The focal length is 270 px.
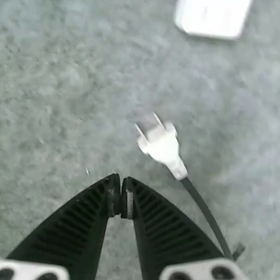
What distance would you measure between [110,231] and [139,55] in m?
0.128

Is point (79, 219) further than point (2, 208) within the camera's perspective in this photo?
No

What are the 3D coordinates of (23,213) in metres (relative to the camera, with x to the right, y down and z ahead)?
(-0.079, 0.050, 0.182)

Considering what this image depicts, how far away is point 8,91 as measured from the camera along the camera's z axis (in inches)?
5.83

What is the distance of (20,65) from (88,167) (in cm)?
7.2

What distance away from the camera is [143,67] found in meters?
0.153

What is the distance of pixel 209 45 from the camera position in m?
0.152

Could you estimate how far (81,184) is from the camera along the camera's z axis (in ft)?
0.590

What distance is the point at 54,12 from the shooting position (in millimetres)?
135

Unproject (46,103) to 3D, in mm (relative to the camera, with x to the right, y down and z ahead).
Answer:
(-53, -21, 154)

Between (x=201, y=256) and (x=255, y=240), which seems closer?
(x=201, y=256)

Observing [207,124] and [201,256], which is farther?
[207,124]

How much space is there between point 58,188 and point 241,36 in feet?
0.480

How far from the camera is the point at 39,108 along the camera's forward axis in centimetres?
15.4

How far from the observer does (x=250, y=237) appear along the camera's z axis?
226 millimetres

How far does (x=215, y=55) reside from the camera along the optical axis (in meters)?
0.155

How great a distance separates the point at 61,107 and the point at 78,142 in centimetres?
2.4
